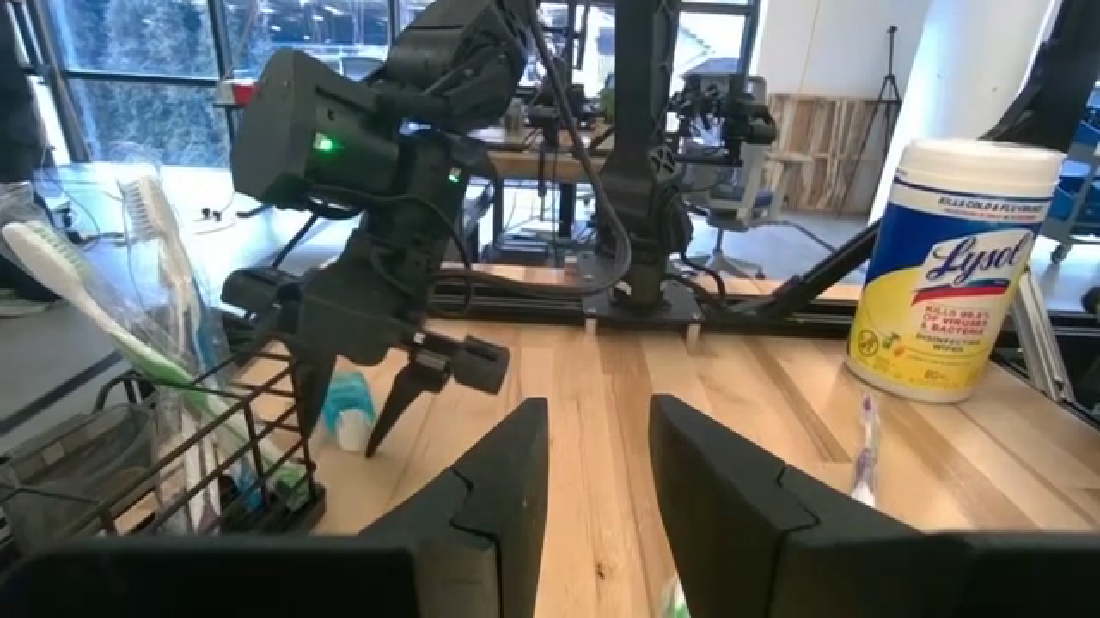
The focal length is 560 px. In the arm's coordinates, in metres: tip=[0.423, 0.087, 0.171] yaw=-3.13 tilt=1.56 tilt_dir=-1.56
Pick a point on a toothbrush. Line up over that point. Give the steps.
Toothbrush: at (52, 258)
Going straight down, the gripper lands: below the image
Error right in the image: about -0.209 m
Error up in the image: about 0.115 m
Image right, in the arm's axes = (cos(yaw), sin(yaw)) = (cos(-3.13), sin(-3.13)) = (-1.000, -0.012)
Image up, in the arm's axes = (-sin(yaw), cos(yaw)) = (0.012, -1.000)
Move = error right * image right + error up * image up = -0.209 * (-1.000, -0.012) + 0.115 * (0.012, -1.000) = (0.210, -0.112) m
New position = tip + move = (0.423, 0.087) + (0.210, -0.112) = (0.633, -0.025) m
Distance to move = sqrt(0.210^2 + (-0.112)^2) = 0.238 m
Lined up before moving (within 0.02 m)? 0.238 >= 0.02, so no
